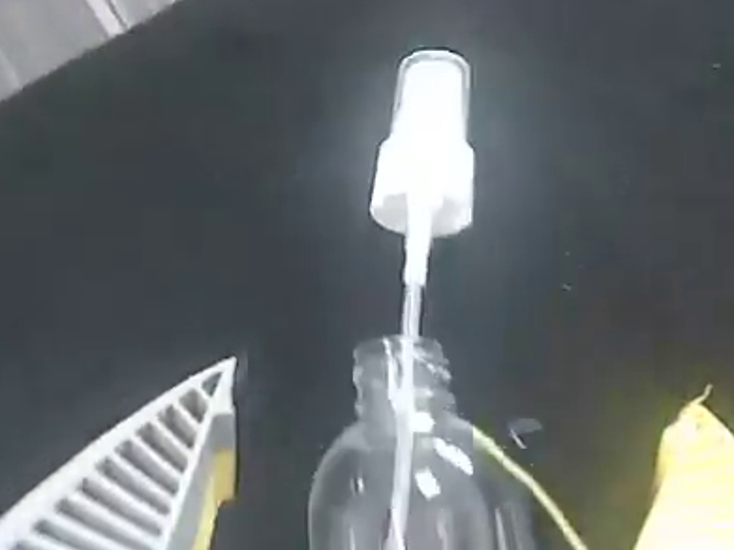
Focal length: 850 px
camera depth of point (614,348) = 18.9 centimeters
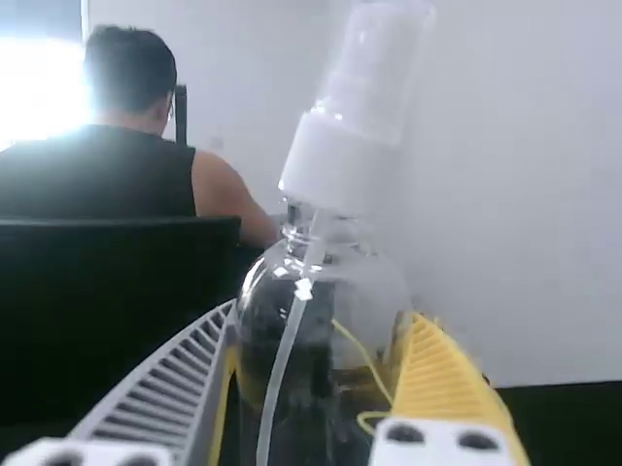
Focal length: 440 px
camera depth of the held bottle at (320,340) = 10.4 centimeters
